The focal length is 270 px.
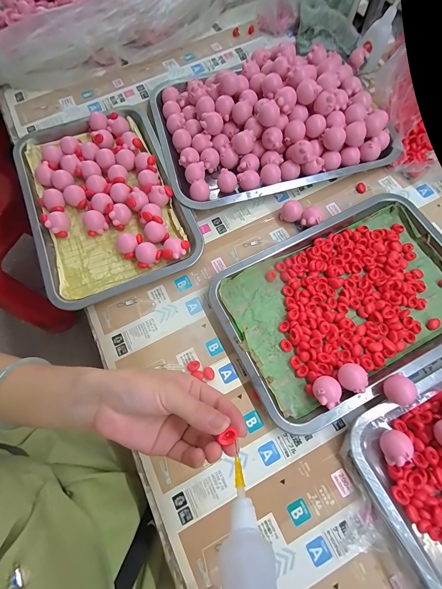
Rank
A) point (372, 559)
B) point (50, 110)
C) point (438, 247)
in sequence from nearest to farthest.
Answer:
point (372, 559)
point (438, 247)
point (50, 110)

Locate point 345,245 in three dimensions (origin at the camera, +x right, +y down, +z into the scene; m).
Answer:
(0.168, -0.066, 0.366)

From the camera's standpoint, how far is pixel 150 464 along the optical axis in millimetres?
299

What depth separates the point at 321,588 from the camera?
0.26 meters

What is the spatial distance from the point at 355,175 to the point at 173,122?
29.3cm

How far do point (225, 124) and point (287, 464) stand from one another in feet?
1.53

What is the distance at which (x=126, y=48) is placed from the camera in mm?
469

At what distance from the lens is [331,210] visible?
40.5 cm

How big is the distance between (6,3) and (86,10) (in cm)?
27.2

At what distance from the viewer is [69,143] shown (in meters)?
0.42

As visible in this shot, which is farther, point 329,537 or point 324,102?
point 324,102

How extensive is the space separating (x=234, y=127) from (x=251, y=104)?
0.125ft

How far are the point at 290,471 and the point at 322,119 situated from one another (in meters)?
0.45

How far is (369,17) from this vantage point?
0.48 metres

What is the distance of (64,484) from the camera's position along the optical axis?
30.2 centimetres

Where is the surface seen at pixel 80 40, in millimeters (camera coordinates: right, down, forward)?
(-228, -412, 442)

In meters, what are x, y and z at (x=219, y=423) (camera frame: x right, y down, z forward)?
(-0.001, 0.094, 0.199)

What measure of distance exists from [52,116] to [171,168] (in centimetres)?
23.9

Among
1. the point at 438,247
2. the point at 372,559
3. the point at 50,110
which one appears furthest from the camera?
the point at 50,110

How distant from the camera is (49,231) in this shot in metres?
0.38

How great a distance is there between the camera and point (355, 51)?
47.4 cm

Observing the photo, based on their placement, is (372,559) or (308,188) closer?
(372,559)

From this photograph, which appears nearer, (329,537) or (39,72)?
(329,537)
